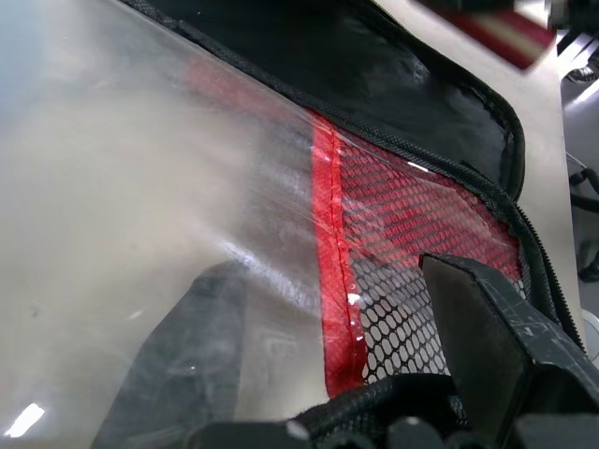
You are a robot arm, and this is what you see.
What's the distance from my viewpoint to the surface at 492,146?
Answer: Roughly 0.233 m.
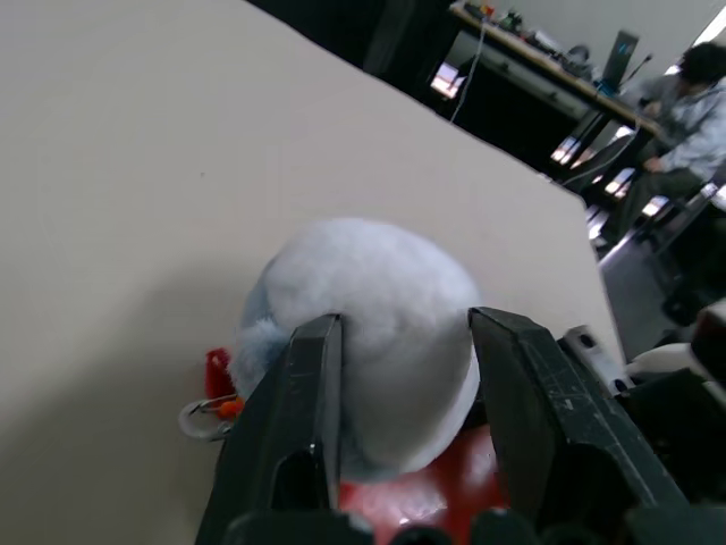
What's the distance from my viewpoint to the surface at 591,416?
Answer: Roughly 0.064 m.
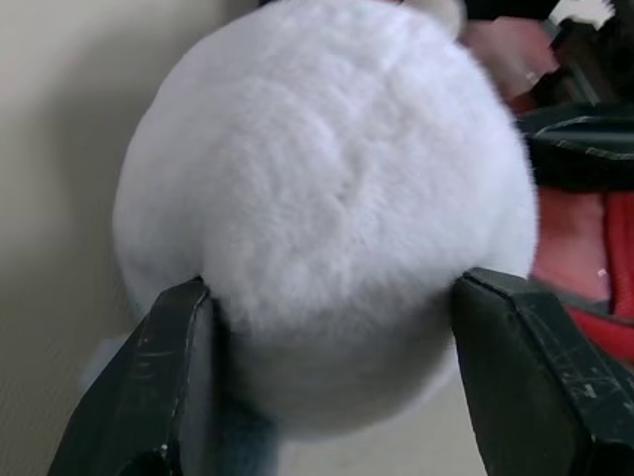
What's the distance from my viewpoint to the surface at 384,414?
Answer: Roughly 0.100 m.
